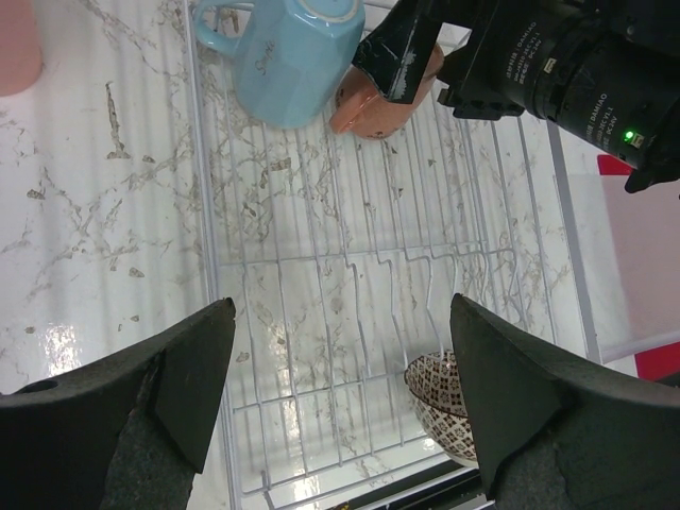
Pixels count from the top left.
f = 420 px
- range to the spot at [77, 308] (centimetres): 29.2
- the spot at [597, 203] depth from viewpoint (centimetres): 55.2
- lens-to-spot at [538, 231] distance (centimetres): 49.4
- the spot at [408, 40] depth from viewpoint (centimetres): 23.7
